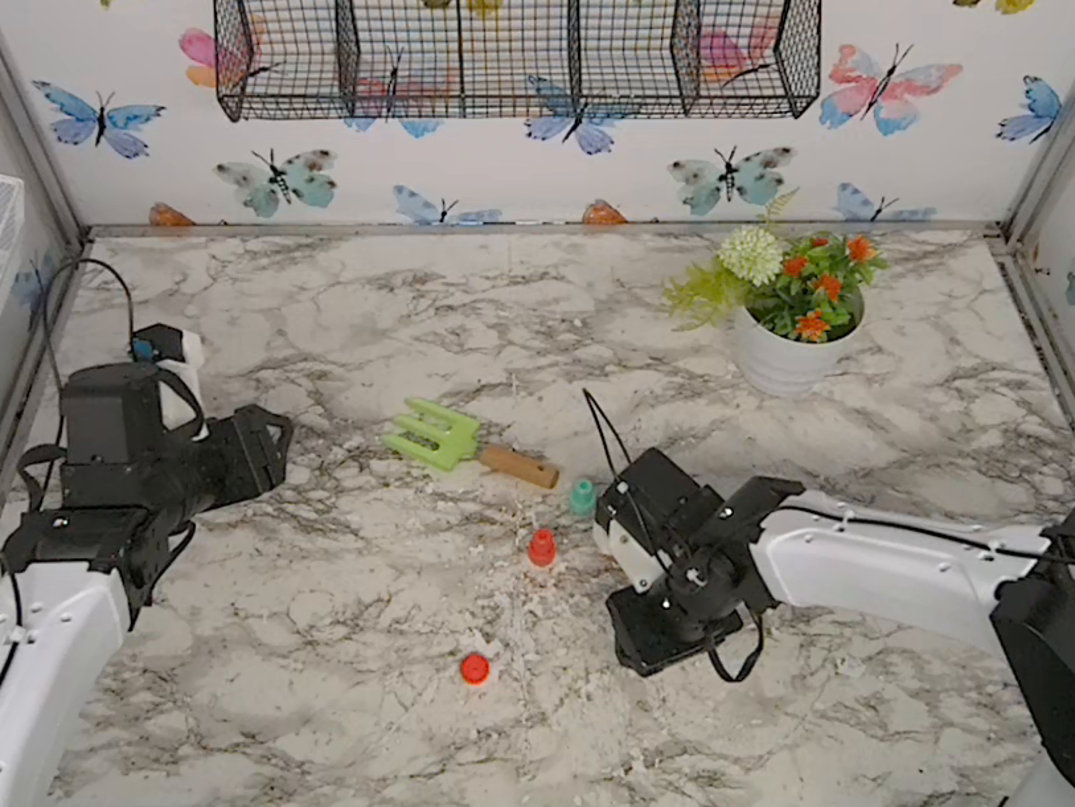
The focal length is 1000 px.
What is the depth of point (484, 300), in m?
1.16
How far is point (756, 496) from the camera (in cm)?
68.1
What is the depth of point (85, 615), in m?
0.54
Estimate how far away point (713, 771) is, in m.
0.84
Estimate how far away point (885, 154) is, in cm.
118.9
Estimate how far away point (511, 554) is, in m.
0.96
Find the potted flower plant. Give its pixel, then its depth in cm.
(791, 302), 99.3 cm
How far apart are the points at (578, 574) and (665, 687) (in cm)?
12.7
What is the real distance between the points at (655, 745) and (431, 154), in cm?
69.2
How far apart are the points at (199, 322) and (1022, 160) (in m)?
0.99
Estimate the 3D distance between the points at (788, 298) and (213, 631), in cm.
63.5
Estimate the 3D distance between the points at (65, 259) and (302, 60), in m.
0.46
